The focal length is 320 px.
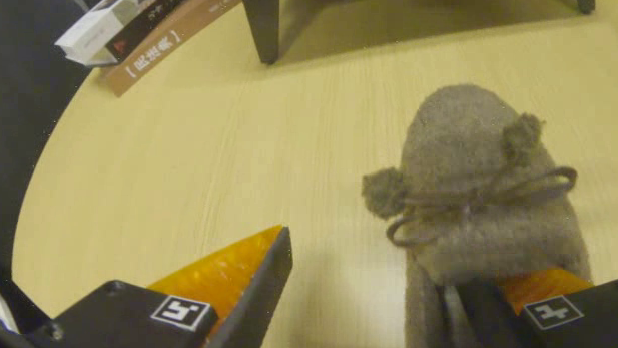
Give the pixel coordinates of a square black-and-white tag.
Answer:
(181, 313)

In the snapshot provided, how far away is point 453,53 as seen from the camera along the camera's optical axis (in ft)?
0.79

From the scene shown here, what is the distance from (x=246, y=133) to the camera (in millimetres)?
276

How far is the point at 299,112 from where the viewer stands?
267 mm

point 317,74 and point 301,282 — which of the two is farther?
point 317,74

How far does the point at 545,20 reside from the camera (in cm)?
22.1

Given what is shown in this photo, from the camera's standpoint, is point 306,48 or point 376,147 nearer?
point 376,147

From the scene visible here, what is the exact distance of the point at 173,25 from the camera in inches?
15.77

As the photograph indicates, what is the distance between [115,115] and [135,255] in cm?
24.0

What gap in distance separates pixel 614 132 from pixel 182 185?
1.149 feet

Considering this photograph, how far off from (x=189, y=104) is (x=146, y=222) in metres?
0.15

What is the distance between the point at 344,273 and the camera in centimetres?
18.8

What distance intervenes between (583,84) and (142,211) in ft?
1.31

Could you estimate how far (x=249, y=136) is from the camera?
27.3cm

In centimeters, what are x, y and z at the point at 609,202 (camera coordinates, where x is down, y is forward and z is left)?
(3.6, 13.8, -18.4)

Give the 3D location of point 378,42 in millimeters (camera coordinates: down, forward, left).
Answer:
(-143, 280, -65)

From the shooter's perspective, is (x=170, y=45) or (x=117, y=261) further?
(x=170, y=45)

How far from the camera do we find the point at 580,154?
160 mm
